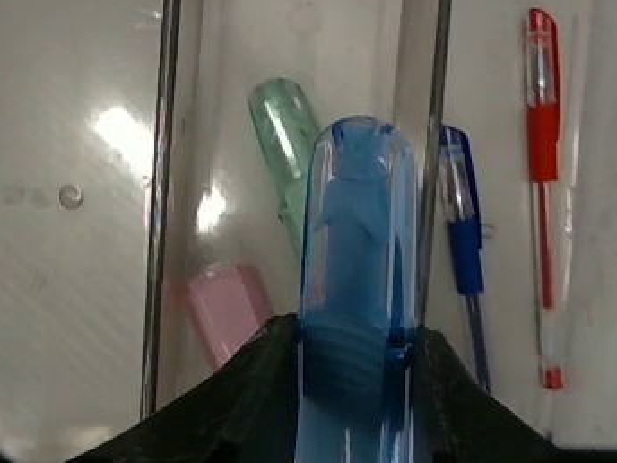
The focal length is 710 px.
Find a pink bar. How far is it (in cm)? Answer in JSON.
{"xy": [228, 304], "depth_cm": 25.5}
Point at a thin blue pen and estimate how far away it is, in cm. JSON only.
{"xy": [460, 182], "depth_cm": 27.0}
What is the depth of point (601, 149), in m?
0.278
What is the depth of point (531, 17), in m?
0.271
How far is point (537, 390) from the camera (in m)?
0.292
